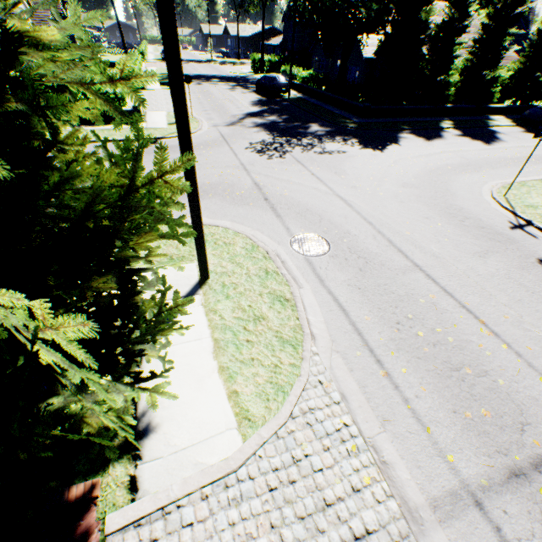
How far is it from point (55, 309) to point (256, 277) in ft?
14.4

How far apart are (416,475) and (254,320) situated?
132 inches

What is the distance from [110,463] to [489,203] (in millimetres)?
13324

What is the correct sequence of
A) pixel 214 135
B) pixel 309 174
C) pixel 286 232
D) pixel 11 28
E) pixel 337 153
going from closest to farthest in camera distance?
1. pixel 11 28
2. pixel 286 232
3. pixel 309 174
4. pixel 337 153
5. pixel 214 135

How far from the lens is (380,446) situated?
3.84 metres

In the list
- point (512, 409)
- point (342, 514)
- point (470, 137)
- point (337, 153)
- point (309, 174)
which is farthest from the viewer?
point (470, 137)

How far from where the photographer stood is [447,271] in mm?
6996

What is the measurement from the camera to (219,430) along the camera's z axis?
3830 mm

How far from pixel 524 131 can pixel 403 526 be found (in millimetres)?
27897

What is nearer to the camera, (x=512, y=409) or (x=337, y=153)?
(x=512, y=409)

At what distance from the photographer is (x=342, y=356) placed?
492 cm

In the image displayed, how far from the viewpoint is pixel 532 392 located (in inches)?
181

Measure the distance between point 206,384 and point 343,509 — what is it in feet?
7.99

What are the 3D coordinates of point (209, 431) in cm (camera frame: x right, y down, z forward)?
(-87, 226, 382)

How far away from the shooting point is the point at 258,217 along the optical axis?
8.60 metres

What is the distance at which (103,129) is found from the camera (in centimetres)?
1483

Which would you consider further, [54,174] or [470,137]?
[470,137]

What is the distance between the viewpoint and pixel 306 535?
3.10m

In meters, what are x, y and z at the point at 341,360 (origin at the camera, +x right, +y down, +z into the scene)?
(1.27, 1.60, 4.86)

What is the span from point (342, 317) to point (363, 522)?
10.4ft

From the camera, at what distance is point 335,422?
4.05 m

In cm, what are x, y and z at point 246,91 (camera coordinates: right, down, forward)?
(-265, -1912, 2880)
